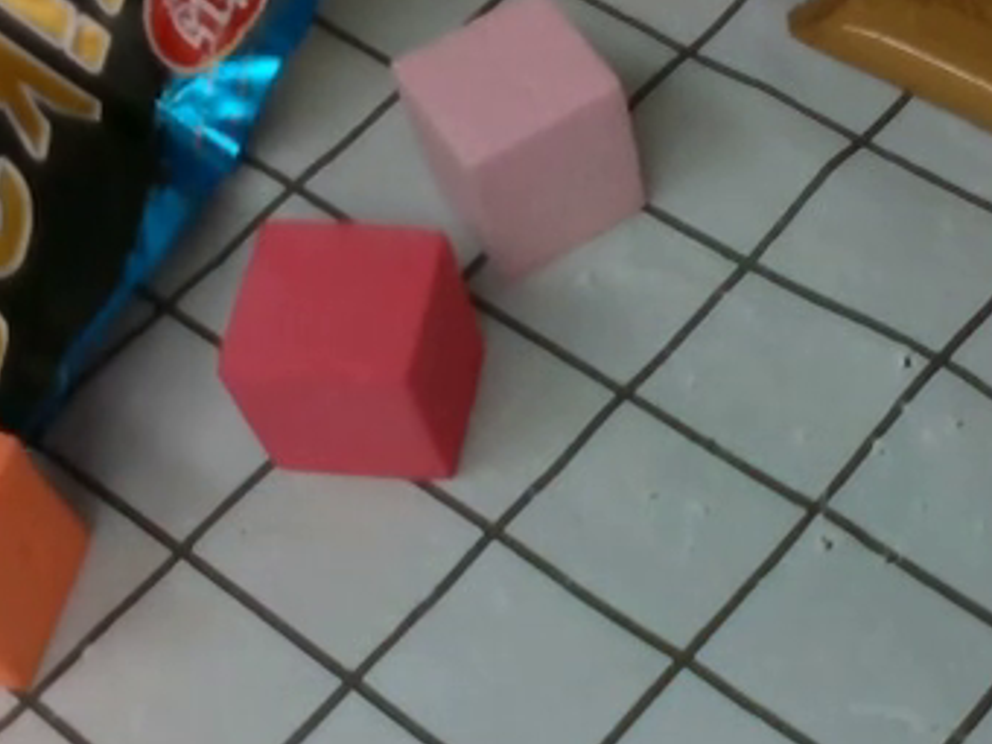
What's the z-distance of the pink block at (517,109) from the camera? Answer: approximately 345mm
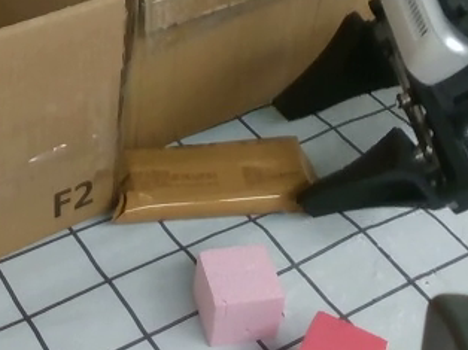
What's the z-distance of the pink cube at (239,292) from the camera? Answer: approximately 436mm
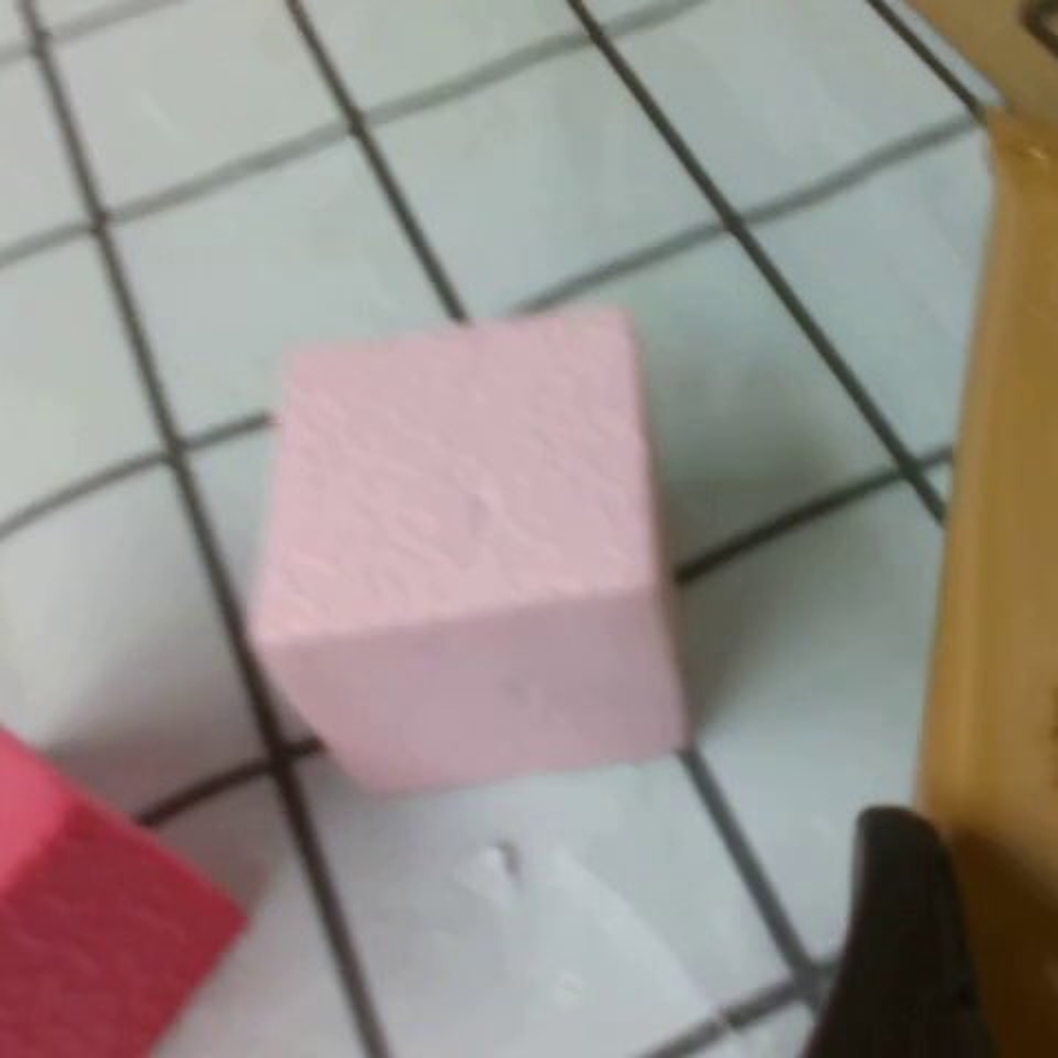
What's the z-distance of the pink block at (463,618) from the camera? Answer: approximately 118mm
